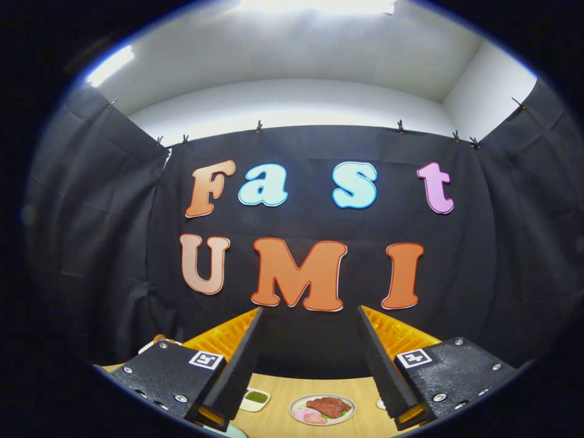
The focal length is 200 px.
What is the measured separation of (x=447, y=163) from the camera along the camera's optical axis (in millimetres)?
701

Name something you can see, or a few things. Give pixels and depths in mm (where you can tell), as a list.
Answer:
- small white dish [254,399]
- wooden table [277,413]
- black cloth wall [311,226]: 764 mm
- white ceiling [295,55]
- round plate [322,409]
- bright light strip [111,64]

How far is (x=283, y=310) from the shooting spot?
0.704 meters

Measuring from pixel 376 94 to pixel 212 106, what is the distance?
3.976 feet

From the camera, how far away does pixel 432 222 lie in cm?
65.6

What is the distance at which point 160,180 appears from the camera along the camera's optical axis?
40.81 inches

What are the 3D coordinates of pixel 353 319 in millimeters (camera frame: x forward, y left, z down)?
(636, -225, 436)

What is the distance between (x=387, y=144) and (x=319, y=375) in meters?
1.229

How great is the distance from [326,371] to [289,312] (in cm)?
36.1

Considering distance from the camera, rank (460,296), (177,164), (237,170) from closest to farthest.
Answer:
(460,296) → (237,170) → (177,164)

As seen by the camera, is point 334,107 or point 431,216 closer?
point 431,216

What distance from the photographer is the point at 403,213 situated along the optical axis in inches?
27.33

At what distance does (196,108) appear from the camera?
1244 millimetres

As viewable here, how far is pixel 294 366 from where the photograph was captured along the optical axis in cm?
62.3

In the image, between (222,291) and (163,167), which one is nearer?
(222,291)

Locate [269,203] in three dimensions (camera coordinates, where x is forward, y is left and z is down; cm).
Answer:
(82.9, 9.6, -7.5)

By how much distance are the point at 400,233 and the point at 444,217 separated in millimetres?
227

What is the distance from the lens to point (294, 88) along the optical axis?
1.150 meters
